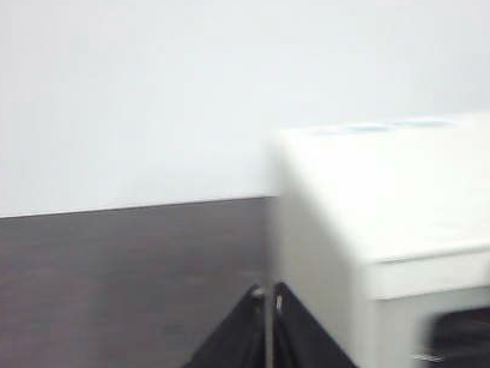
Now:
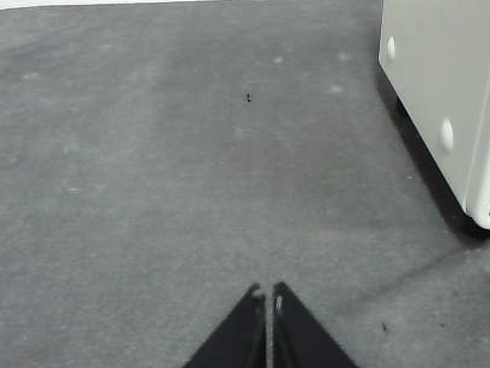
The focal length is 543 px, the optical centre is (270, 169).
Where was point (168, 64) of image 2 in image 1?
[99, 290]
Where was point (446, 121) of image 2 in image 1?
out of view
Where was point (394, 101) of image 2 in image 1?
hidden
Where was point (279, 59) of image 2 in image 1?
[196, 278]
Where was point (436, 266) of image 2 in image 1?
out of view
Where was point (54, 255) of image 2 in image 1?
out of view
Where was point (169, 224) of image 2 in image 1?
out of view
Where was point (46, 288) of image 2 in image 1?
out of view
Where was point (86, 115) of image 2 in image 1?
[29, 360]
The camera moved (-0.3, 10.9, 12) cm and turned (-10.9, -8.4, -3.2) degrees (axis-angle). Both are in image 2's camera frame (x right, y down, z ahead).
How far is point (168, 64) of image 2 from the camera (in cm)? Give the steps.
Same point in image 1: (99, 290)
Lens distortion: small
With the camera's turn undone = (99, 290) rotated by (10.9, 8.4, 3.2) degrees = (183, 175)
Disparity in y = 175 - 64 = 111 px
Pixels from centre = 175 - 169 = 6 px
Depth = (focal length · move down - pixels from centre · move ahead) / disparity = (543 · 10.9 - 6 · 12) / 111 = (5918.7 - 72) / 111 = 5846.7 / 111 = 52.7 cm
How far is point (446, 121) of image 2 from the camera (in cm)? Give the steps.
Same point in image 1: out of view, so can't triangulate
Estimated depth ≈ 29.0 cm
